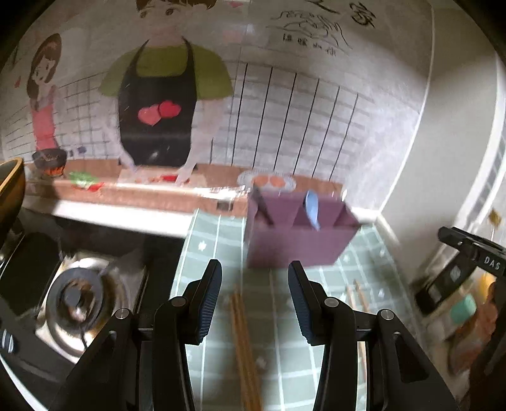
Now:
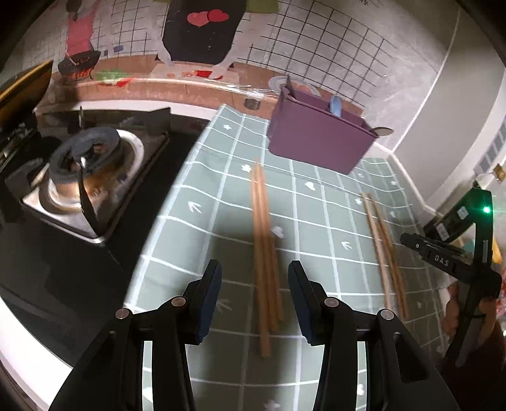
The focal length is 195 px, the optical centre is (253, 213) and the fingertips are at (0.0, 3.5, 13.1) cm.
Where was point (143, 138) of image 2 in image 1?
[125, 276]
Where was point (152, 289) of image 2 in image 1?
out of view
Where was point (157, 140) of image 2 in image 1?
[138, 278]
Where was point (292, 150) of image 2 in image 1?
[270, 263]
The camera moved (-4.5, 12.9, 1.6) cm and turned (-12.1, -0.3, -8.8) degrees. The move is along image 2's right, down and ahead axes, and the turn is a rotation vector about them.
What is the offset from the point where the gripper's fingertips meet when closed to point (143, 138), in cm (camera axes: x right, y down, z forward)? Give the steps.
In image 1: (125, 276)
Lens distortion: too large to triangulate
Depth by eye ≈ 24.8 cm
Right of the camera ≈ -17.0 cm
Down from the camera ≈ -11.7 cm
From the fingertips = (right, down, depth) − fingertips = (-17.0, -11.7, 24.8) − (0.0, 3.5, 13.1) = (-17.0, -15.2, 11.7) cm
If I closed now, would that point be between the fingertips? no
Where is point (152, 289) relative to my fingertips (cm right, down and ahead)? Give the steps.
In image 1: out of view, so can't triangulate
Depth by eye ≈ 13.8 cm
Right of the camera ≈ -8.5 cm
Down from the camera ≈ 6.3 cm
From the fingertips = (right, down, depth) − fingertips = (-8.5, 6.3, 13.8) − (0.0, 3.5, 13.1) = (-8.5, 2.8, 0.7) cm
If I closed now, would that point be between the fingertips? no
